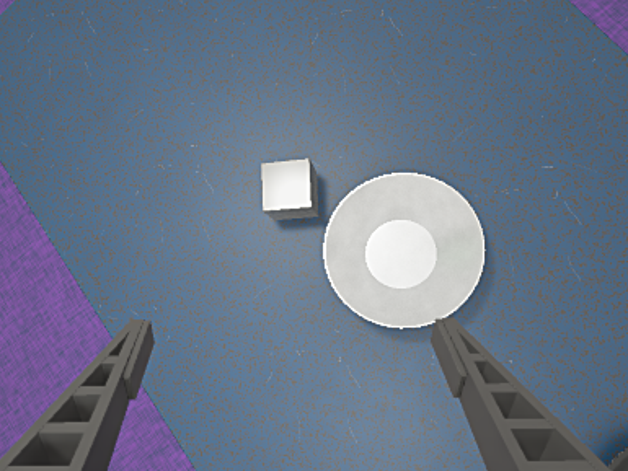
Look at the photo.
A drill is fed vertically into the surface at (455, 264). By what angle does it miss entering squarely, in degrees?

44

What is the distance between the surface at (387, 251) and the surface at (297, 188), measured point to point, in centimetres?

9.6

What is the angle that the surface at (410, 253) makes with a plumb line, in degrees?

90

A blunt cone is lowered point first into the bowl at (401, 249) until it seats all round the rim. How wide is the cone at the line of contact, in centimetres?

12.3

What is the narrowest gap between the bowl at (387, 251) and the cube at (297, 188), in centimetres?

1.8

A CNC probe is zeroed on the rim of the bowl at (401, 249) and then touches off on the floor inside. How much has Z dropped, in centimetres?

3.2

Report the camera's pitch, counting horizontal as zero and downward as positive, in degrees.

77

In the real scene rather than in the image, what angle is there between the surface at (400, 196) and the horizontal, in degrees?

45

